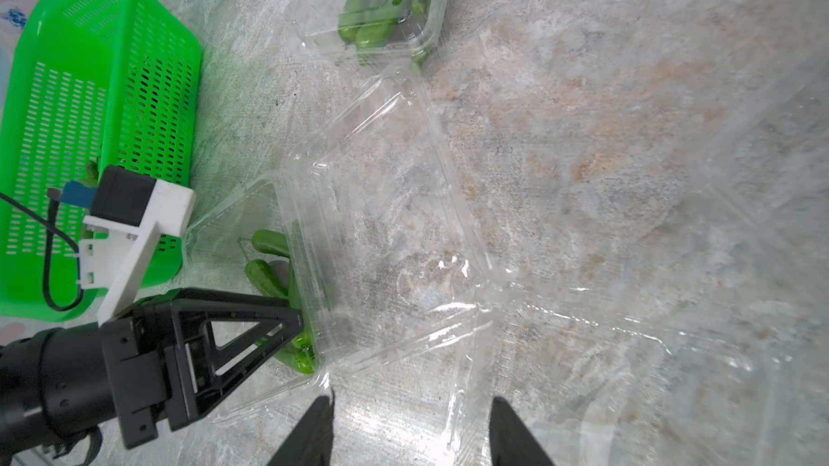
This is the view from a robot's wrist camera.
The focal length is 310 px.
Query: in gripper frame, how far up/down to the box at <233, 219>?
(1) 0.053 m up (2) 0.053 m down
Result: 2
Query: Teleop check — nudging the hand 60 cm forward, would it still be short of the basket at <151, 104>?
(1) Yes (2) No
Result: 2
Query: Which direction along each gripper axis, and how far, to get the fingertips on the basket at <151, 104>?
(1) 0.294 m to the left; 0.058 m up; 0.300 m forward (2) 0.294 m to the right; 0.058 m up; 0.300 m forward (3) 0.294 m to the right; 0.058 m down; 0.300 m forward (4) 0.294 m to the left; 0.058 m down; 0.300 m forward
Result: 1
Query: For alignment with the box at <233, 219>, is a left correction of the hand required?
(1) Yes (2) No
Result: 1
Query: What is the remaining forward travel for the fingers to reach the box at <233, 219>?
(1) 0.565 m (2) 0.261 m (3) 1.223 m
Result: 2
